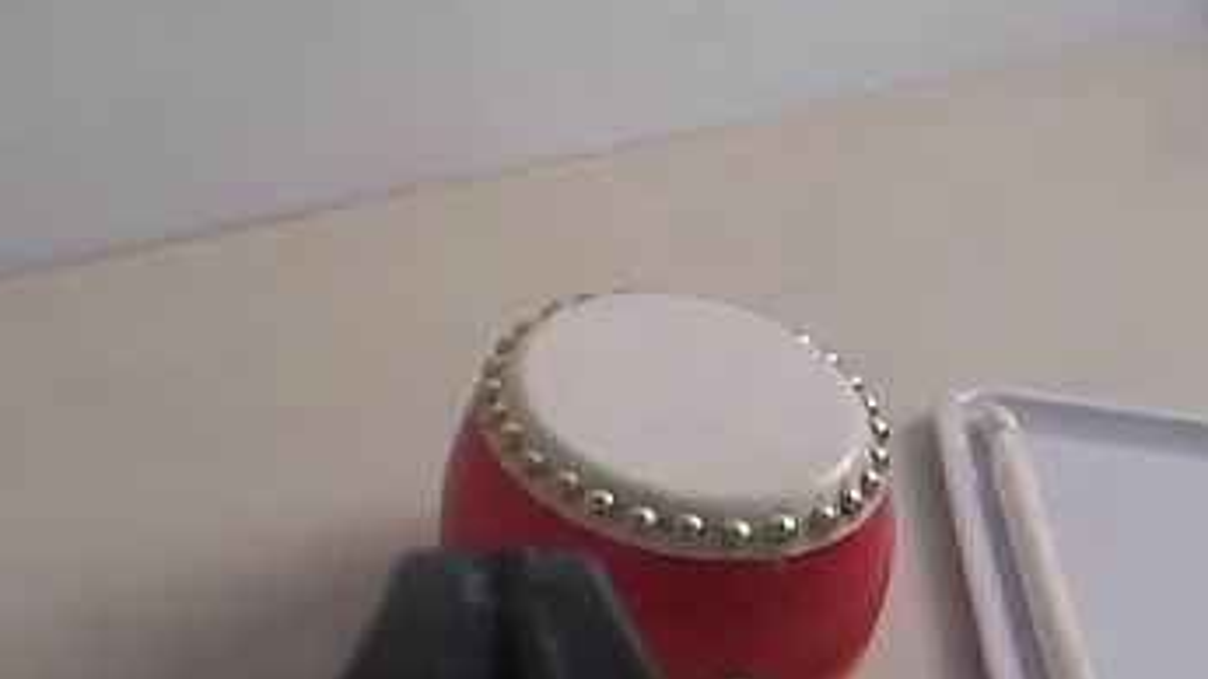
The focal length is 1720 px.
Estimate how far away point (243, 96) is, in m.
0.715
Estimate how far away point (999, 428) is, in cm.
68.6
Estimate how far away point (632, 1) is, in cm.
80.6
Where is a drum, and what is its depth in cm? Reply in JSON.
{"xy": [677, 435], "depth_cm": 48.3}
